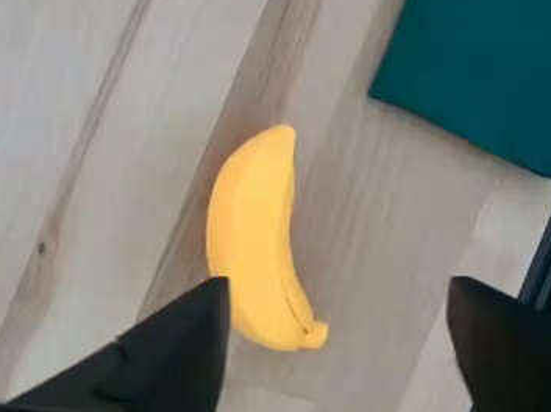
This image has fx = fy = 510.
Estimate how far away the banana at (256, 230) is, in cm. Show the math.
Actual size ≈ 8.7 cm
Edges: (242, 144), (276, 350)
Apparent size = √((276 - 242)² + (350 - 144)²) = 209 px
Depth = focal length × actual size / apparent size = 510 × 8.7 / 209 = 21.2 cm
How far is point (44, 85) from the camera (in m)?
0.195
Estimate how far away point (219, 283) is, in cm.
10.4
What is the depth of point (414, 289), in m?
0.260
